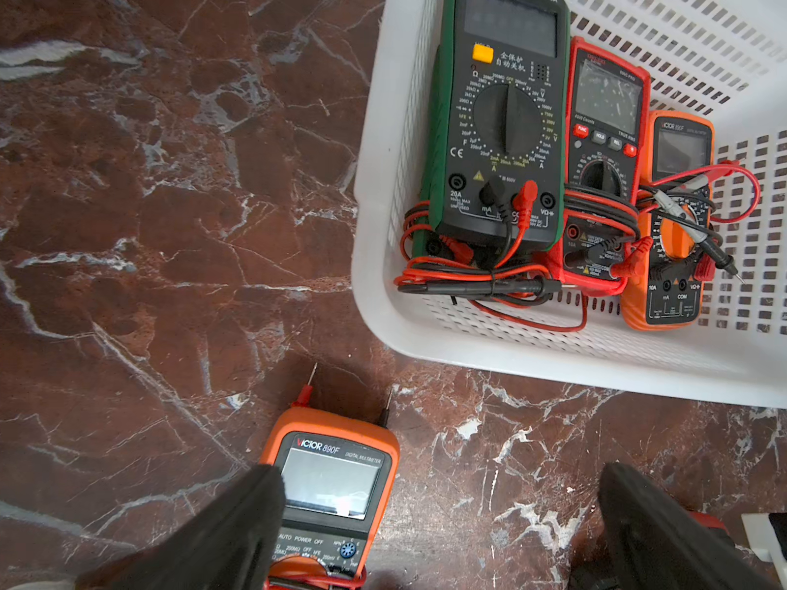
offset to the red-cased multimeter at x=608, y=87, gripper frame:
right by 0.13m, up by 0.11m, forward by 0.23m
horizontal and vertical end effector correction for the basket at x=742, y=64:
right by 0.24m, up by 0.12m
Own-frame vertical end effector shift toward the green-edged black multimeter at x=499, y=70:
up
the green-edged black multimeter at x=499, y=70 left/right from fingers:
right by 0.04m
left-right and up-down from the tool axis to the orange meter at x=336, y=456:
left by 0.06m, down by 0.09m
